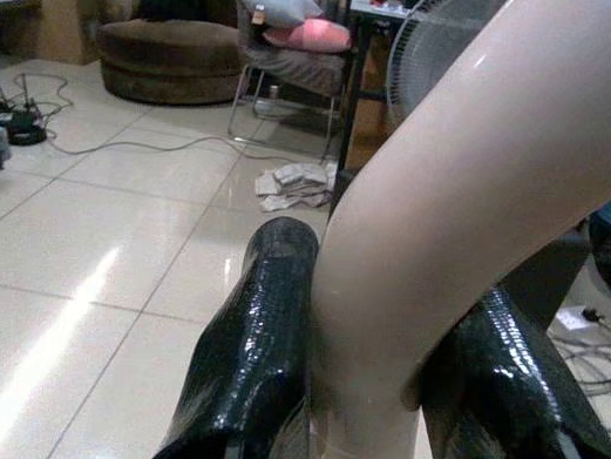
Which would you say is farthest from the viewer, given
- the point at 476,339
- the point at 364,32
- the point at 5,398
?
the point at 364,32

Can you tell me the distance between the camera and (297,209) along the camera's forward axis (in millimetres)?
1575

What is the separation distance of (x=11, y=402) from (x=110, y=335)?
21.0 cm

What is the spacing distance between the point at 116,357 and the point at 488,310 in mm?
1058

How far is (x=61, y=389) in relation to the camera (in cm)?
93.2

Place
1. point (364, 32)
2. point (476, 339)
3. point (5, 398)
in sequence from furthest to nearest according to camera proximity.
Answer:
1. point (364, 32)
2. point (5, 398)
3. point (476, 339)

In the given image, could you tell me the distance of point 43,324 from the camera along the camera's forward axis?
1.052 m

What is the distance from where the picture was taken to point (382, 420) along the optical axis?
79 millimetres

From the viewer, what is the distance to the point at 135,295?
1.155m

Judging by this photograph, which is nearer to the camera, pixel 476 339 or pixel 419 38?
pixel 476 339

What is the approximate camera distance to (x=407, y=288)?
0.200 ft

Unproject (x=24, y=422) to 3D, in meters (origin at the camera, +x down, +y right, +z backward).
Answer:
(0.340, -0.498, -0.871)

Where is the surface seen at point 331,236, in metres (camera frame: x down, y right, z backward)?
(0.001, 0.004, -0.076)

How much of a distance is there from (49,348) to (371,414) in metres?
1.092

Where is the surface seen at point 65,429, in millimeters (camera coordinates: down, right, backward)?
(352, -425, -868)

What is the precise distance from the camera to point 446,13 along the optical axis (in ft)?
3.010

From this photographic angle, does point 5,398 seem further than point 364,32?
No

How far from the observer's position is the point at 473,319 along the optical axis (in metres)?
0.060

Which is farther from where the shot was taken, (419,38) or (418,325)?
(419,38)

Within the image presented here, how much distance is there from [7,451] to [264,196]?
0.991 m

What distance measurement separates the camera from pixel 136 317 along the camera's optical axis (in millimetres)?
1099

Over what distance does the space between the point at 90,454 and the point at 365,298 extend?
93.5cm
